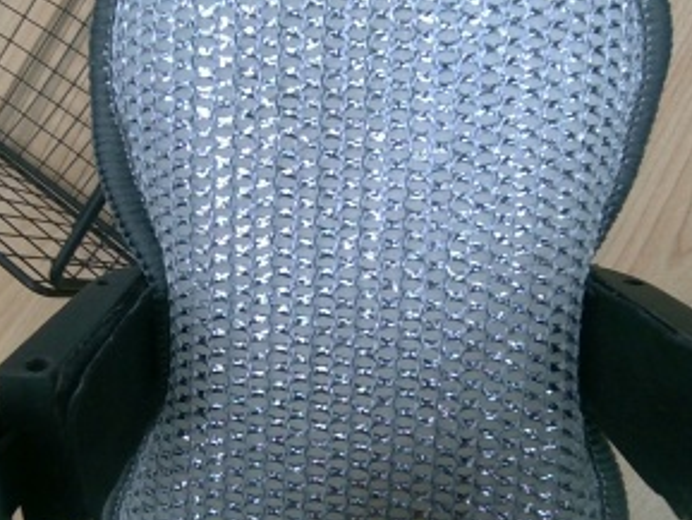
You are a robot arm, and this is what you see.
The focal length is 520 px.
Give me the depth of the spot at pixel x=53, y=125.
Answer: 235 mm
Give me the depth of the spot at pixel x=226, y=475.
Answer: 84 mm
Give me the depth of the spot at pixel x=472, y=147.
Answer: 81 mm
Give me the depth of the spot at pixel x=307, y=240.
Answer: 81 mm
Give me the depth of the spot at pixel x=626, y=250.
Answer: 190 mm
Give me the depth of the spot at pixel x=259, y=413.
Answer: 84 mm
